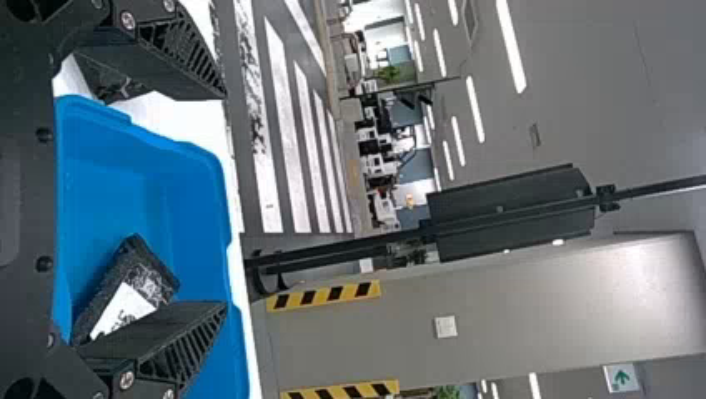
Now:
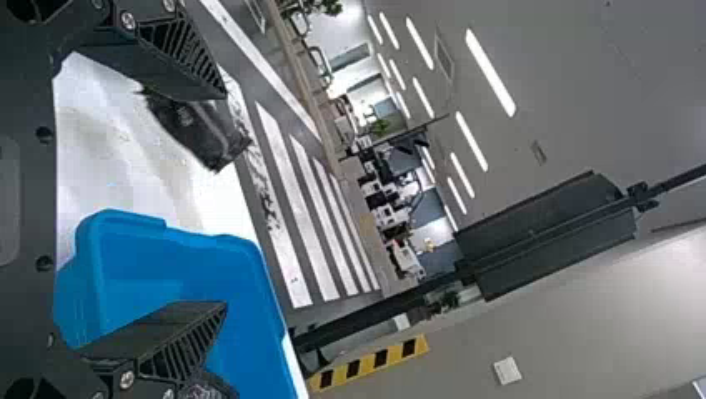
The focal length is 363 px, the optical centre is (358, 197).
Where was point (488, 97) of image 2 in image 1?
[503, 68]
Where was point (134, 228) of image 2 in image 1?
[98, 117]
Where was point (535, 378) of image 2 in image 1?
[469, 337]
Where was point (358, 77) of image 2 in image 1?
[380, 15]
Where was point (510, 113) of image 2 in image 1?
[519, 89]
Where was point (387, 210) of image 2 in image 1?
[377, 159]
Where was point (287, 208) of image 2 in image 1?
[276, 136]
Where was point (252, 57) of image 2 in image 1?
out of view
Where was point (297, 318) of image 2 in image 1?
[264, 241]
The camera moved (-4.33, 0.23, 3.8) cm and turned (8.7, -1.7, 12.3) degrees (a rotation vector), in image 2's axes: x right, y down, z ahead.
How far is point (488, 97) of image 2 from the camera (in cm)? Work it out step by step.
Match in image 1: (503, 68)
Lens distortion: small
With the camera's turn undone = (503, 68) rotated by (-8.7, 1.7, -12.3) degrees = (484, 98)
Disparity in x = 484 − 488 = -4 px, too small to triangulate
Depth by eye ≈ 503.5 cm
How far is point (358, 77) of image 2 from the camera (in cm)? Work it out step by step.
Match in image 1: (380, 15)
Lens distortion: small
With the camera's turn undone = (380, 15) rotated by (-8.7, 1.7, -12.3) degrees = (358, 78)
Disparity in y = 78 − 77 = 1 px, too small to triangulate
Depth by eye ≈ 861.6 cm
